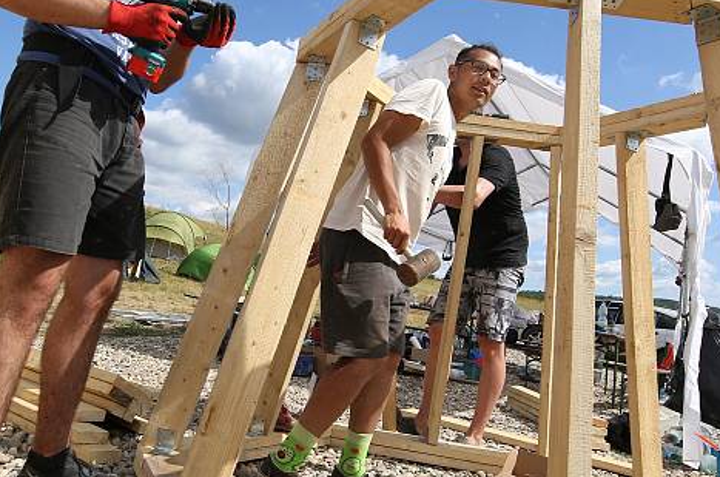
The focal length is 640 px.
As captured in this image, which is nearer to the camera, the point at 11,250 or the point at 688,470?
the point at 11,250

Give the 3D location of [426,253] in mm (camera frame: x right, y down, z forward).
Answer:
(314, 68, 2982)

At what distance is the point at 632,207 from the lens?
3293mm

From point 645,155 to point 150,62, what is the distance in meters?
2.62

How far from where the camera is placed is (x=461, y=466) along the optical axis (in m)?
3.85

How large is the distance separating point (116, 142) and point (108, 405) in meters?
1.84

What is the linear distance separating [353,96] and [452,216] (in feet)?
8.28

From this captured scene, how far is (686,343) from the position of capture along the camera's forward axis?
522cm

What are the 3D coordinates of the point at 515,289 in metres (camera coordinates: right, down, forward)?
(1.09, 0.35, 4.43)

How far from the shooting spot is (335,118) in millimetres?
2305

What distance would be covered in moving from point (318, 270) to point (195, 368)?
84 centimetres

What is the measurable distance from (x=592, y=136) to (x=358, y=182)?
126 centimetres

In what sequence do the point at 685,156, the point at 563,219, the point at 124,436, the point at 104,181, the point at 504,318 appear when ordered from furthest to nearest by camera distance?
the point at 685,156 → the point at 504,318 → the point at 124,436 → the point at 104,181 → the point at 563,219

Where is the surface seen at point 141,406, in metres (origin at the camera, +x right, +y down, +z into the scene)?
(-1.16, 0.89, 3.54)

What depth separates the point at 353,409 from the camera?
291 cm

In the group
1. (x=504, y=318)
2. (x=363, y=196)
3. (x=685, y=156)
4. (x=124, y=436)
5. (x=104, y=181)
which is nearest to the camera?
(x=104, y=181)

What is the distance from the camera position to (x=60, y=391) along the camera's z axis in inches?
96.2

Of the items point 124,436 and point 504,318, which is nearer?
point 124,436

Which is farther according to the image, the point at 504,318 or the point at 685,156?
the point at 685,156

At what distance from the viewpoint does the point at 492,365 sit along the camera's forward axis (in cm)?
419

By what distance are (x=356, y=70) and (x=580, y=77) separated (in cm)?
87

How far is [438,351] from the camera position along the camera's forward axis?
424cm

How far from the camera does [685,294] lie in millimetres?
5421
